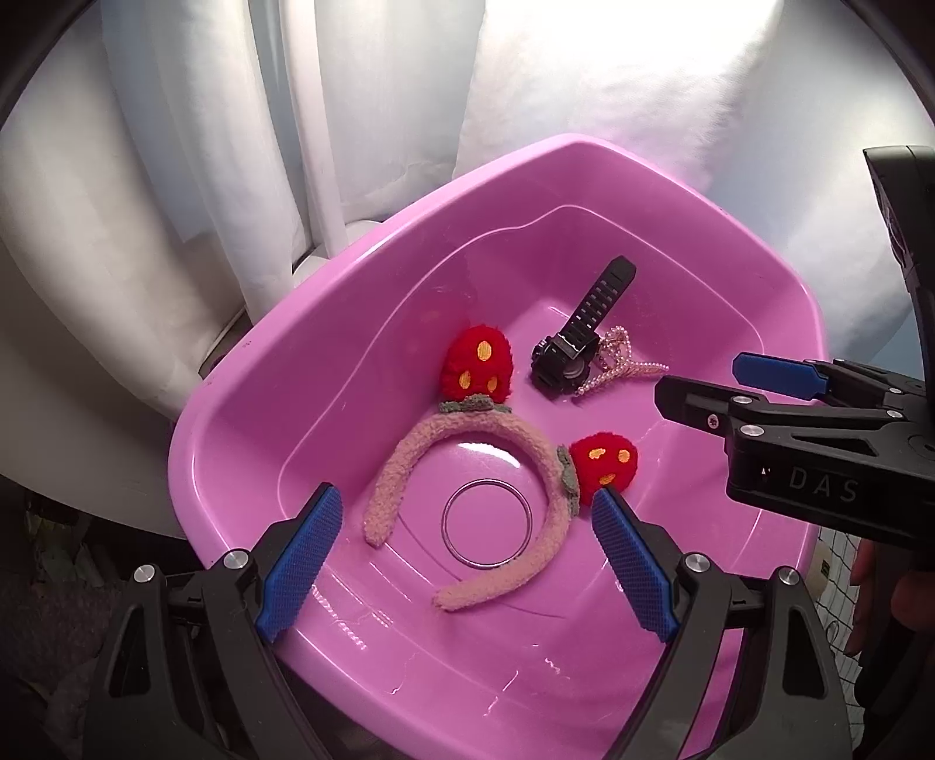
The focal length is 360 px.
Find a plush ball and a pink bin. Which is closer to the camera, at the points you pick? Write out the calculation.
Plush ball: at (478, 360), depth ≈ 26.7 cm
Pink bin: at (543, 671), depth ≈ 21.3 cm
Compare the depths: 21.3 < 26.7
Answer: pink bin
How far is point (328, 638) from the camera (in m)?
0.087
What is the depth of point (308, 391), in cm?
15.5
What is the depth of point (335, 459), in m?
0.205
